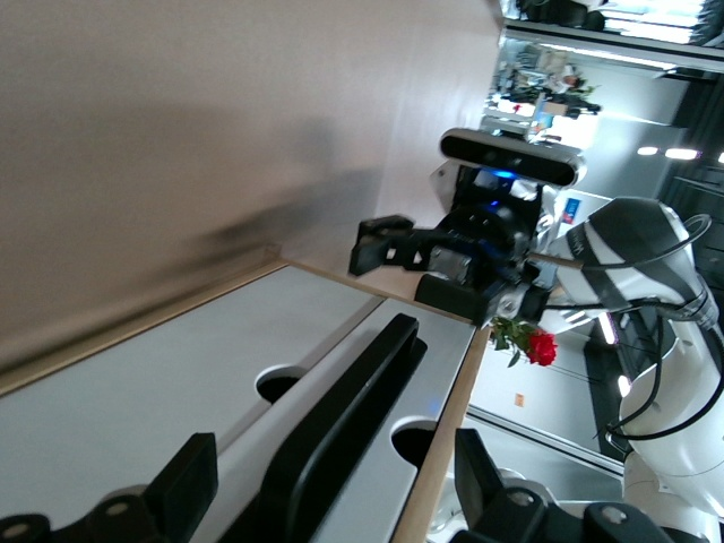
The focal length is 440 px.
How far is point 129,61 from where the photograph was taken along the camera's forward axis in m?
0.215

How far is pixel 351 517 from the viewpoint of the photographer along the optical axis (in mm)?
174

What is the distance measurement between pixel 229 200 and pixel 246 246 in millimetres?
51

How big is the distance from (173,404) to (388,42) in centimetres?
45.6

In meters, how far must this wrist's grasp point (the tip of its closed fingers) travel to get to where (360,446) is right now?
0.045

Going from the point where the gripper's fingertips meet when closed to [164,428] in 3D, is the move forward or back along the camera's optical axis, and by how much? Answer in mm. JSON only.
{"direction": "forward", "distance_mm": 40}

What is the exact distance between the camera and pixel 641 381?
1.787ft

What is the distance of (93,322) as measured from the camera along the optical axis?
0.246m

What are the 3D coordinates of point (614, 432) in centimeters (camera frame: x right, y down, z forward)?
(32.5, 20.4, 56.7)

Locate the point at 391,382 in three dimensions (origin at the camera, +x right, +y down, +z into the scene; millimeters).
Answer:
(16, 63, 258)

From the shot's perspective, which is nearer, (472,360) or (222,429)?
(222,429)

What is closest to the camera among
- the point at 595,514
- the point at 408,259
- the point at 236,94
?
the point at 595,514

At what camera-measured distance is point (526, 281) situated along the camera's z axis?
381 millimetres

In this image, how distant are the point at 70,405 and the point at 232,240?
0.553 feet

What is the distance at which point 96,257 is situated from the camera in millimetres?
233

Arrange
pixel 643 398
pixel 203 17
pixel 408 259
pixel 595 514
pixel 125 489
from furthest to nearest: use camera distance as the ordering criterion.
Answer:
pixel 643 398 > pixel 408 259 > pixel 203 17 > pixel 125 489 > pixel 595 514

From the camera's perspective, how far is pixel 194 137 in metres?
0.271

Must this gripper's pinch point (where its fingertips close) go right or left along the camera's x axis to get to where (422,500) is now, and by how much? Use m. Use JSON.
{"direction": "right", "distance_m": 0.035}

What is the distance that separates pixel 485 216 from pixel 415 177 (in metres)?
0.499

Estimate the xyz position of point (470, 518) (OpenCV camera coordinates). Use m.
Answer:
(0.030, 0.069, 0.124)

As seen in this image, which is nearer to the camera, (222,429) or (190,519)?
(190,519)

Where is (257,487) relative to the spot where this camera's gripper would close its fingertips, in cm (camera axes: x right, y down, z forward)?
(-3.4, 2.4, 1.5)

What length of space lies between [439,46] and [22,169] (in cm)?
66.1

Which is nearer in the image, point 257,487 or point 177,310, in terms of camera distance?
point 257,487

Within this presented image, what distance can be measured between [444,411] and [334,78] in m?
0.320

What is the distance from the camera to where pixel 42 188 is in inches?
7.66

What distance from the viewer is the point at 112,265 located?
0.804 feet
